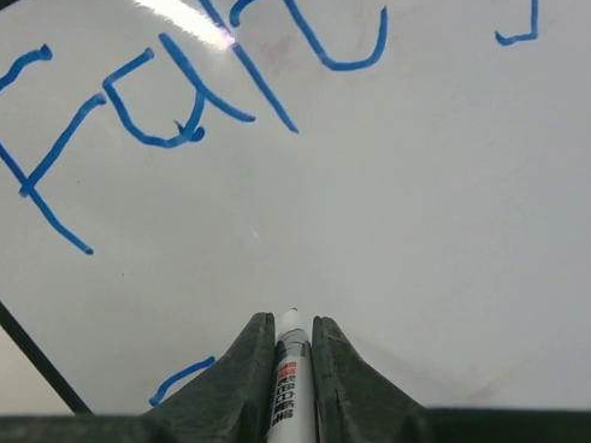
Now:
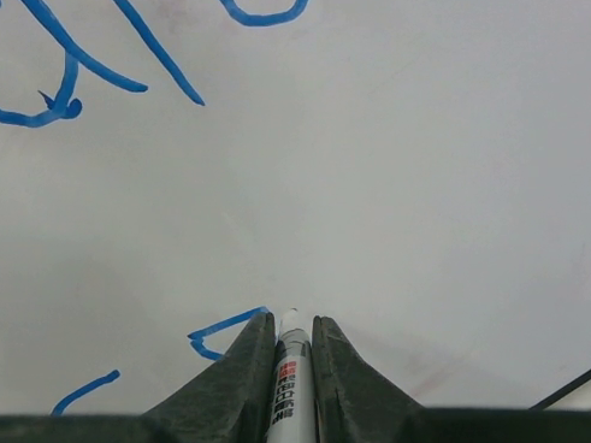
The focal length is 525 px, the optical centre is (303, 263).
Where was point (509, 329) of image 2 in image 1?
[561, 342]
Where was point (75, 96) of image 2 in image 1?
[200, 125]
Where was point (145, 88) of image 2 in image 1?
[253, 119]
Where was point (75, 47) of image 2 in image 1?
[203, 87]
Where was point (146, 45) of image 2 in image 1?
[256, 86]
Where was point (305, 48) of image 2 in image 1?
[379, 88]
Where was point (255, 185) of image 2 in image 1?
[336, 200]
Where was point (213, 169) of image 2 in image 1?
[302, 185]
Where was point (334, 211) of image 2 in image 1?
[400, 224]
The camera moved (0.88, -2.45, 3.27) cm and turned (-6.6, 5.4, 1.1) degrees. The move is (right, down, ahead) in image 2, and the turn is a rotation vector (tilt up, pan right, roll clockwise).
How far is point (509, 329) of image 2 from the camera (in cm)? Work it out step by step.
Same point in image 1: (561, 342)
Lens distortion: small
Corrected for the turn = (561, 342) rotated by (6.6, -5.4, -1.1) degrees = (501, 275)
Shift in y = 275 − 329 = -54 px
Pixels from centre = 275 − 263 = 12 px
Depth = (focal length × move down − pixels from centre × move ahead) ÷ shift = (525 × (-2.45) − 12 × 3.27) ÷ (-54) = (-1286.25 − 39.24) ÷ (-54) = -1325.49 ÷ (-54) = 24.5 cm
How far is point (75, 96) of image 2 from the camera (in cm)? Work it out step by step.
Same point in image 1: (200, 125)
Lens distortion: small
Corrected for the turn = (200, 125) rotated by (6.6, -5.4, -1.1) degrees = (139, 56)
Shift in x = 139 − 75 = 64 px
Pixels from centre = 139 − 303 = -164 px
Depth = (focal length × move right − pixels from centre × move ahead) ÷ shift = (525 × 0.88 − (-164) × 3.27) ÷ 64 = (462 − (-536.28)) ÷ 64 = 998.28 ÷ 64 = 15.6 cm
